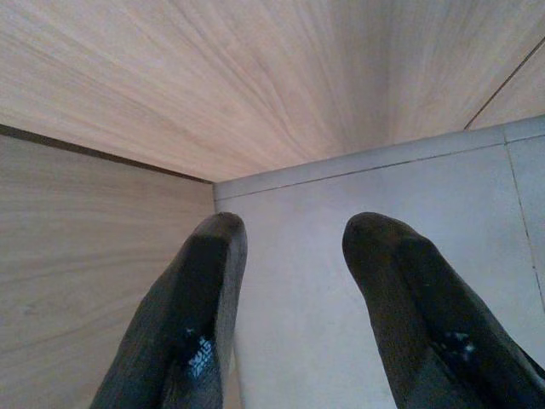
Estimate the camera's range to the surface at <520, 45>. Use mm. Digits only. 314
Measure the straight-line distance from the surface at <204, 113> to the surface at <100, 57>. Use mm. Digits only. 134
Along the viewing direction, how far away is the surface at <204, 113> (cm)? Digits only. 36
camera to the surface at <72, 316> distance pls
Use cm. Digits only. 38
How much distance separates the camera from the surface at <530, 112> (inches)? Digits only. 22
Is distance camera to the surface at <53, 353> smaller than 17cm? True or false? false
